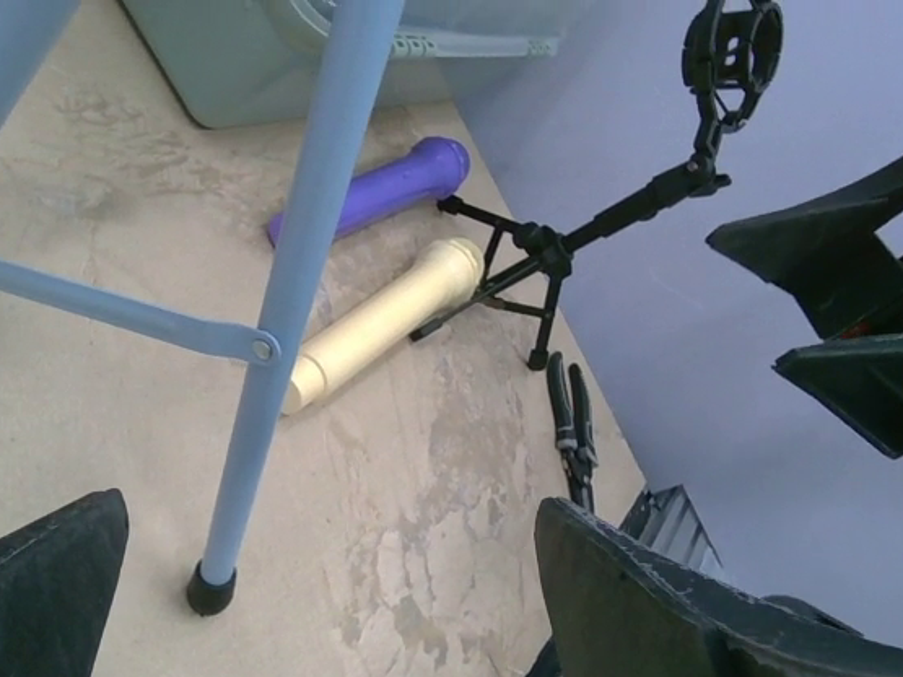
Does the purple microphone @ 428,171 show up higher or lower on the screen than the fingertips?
higher
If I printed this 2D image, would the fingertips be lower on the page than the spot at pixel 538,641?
no
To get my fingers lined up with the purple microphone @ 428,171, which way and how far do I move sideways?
56 mm to the right
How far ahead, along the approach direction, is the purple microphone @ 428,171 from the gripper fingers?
397 mm
